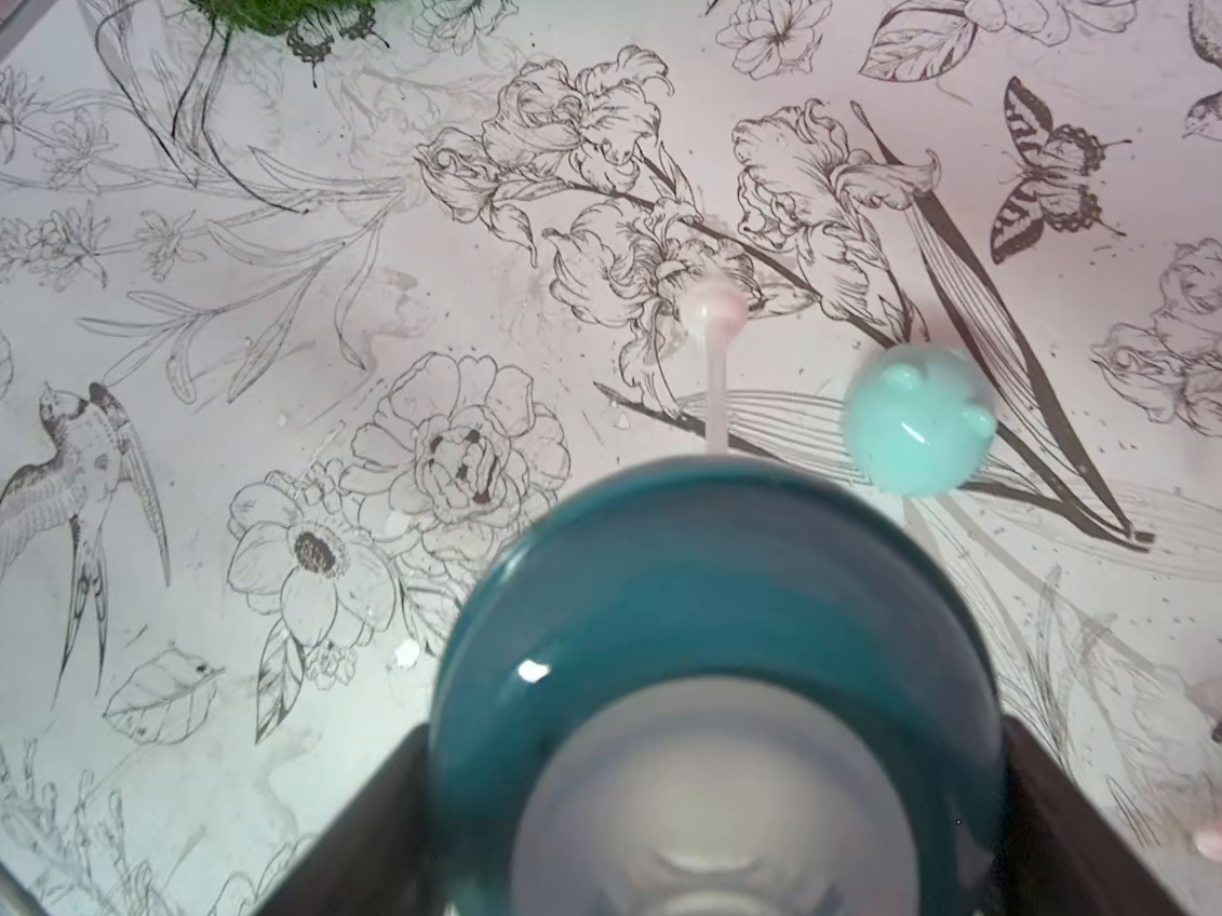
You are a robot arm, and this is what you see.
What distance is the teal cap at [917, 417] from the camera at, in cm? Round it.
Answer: Measured from the camera, the teal cap at [917, 417] is 31 centimeters away.
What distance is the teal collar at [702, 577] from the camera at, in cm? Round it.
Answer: Measured from the camera, the teal collar at [702, 577] is 7 centimeters away.
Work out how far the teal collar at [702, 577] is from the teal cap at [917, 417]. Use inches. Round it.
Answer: The teal collar at [702, 577] and the teal cap at [917, 417] are 10 inches apart.
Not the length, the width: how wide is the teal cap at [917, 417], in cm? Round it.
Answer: For the teal cap at [917, 417], the width is 7 centimeters.
